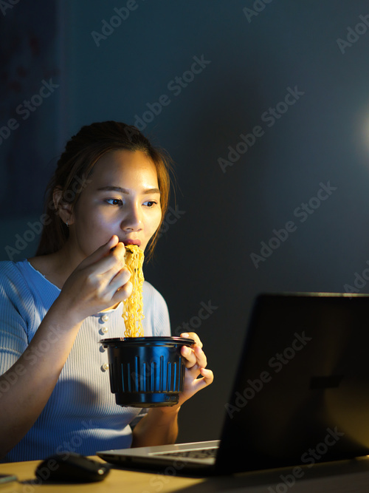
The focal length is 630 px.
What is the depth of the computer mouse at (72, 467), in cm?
77.3
